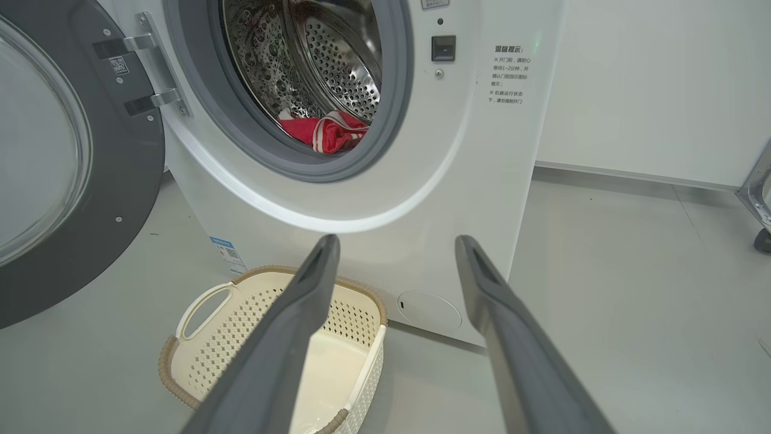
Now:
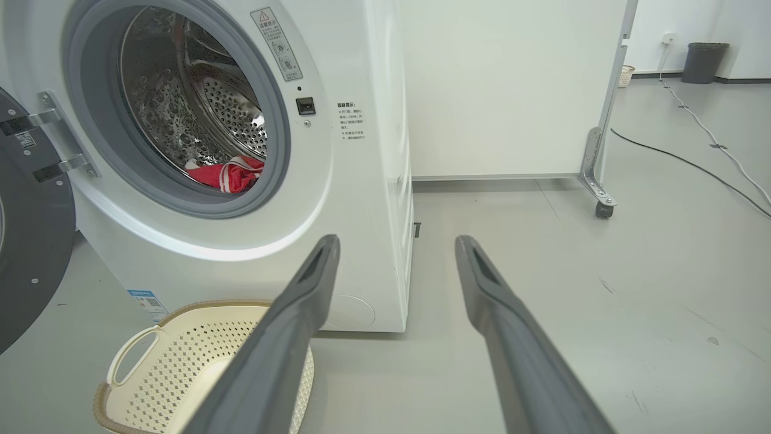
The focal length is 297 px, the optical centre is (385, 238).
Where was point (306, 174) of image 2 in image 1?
[420, 143]
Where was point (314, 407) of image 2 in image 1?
[374, 406]
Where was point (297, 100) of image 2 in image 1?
[434, 39]
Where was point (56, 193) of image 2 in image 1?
[146, 130]
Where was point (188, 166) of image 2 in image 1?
[281, 116]
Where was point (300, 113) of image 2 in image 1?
[433, 58]
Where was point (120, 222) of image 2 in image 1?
[208, 169]
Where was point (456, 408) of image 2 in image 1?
out of view
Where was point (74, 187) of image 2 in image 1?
[165, 124]
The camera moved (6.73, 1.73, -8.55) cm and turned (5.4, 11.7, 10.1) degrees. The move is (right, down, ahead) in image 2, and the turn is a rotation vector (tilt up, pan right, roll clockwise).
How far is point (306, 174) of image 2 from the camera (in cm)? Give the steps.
In image 1: (420, 143)
Lens distortion: small
Without the rotation = (420, 143) rotated by (-5.4, -11.7, -10.1) degrees = (345, 174)
Shift in x = 345 - 306 = 39 px
Pixels from centre = 345 - 385 = -40 px
Depth = (focal length × move right - pixels from centre × move ahead) / shift = (297 × 6.73 - (-40) × (-8.55)) / 39 = (1998.81 - 342) / 39 = 1656.81 / 39 = 42.5 cm
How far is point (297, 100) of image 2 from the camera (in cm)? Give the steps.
In image 1: (434, 39)
Lens distortion: small
Without the rotation = (434, 39) rotated by (-5.4, -11.7, -10.1) degrees = (341, 77)
Shift in x = 341 - 297 = 44 px
Pixels from centre = 341 - 385 = -44 px
Depth = (focal length × move right - pixels from centre × move ahead) / shift = (297 × 6.73 - (-44) × (-8.55)) / 44 = (1998.81 - 376.2) / 44 = 1622.61 / 44 = 36.9 cm
